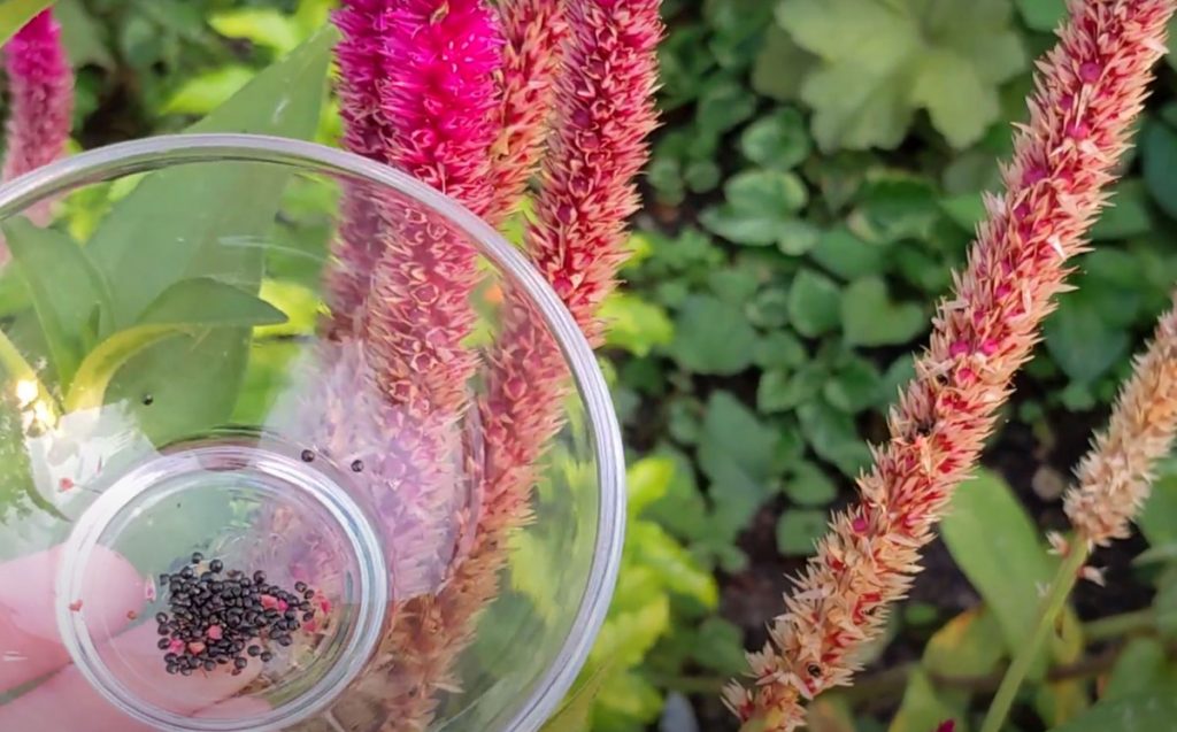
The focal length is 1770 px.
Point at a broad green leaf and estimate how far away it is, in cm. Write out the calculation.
Pixel: (202, 245)
Endpoints: (139, 418), (327, 30)
Size in pixels = sqrt((327 - 139)**2 + (418 - 30)**2) = 431 px
Physical size ~ 8.1 cm
Depth = focal length * physical size / size in pixels = 1770 * 8.1 / 431 = 33.3 cm
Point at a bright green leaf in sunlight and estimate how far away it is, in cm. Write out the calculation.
Pixel: (998, 554)
Endpoints: (972, 479), (1040, 672)
Size in pixels = sqrt((1040 - 972)**2 + (672 - 479)**2) = 205 px
Physical size ~ 4.9 cm
Depth = focal length * physical size / size in pixels = 1770 * 4.9 / 205 = 42.3 cm
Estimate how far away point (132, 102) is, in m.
0.557
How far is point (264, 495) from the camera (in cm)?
35.5
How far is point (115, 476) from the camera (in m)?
0.352
